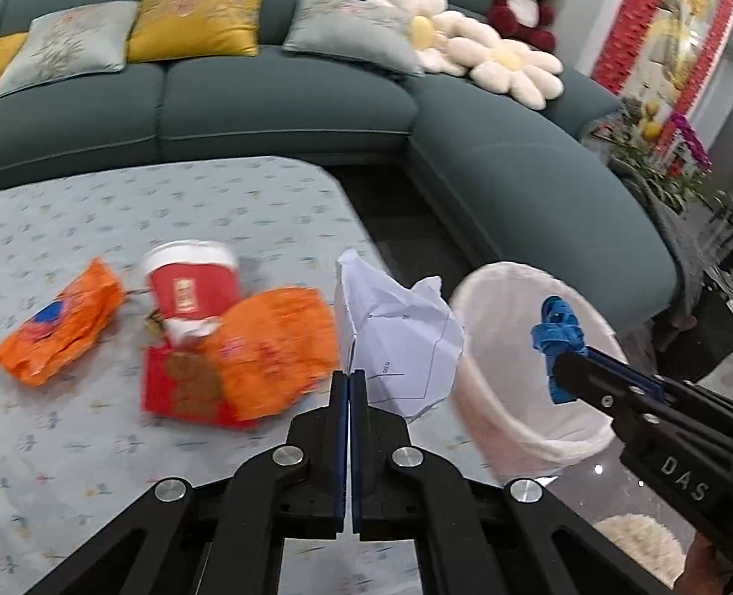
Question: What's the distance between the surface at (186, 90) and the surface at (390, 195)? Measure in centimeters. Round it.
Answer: 78 centimeters

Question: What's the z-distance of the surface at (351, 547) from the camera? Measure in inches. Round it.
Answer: 9 inches

